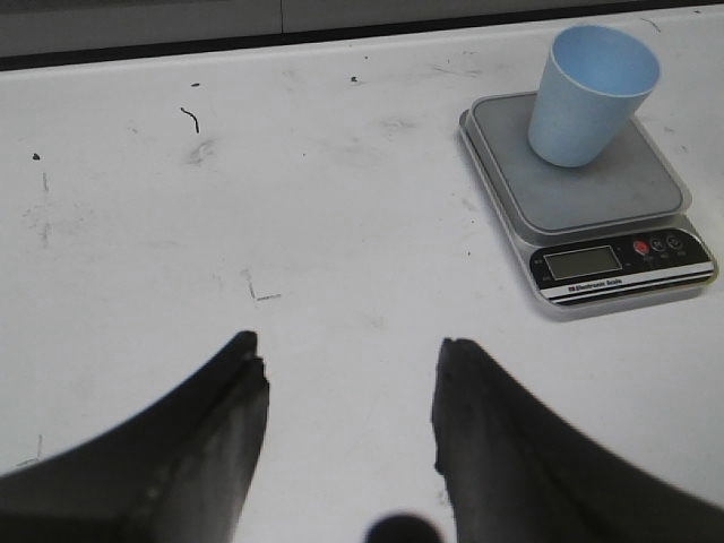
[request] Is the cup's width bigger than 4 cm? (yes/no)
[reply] yes
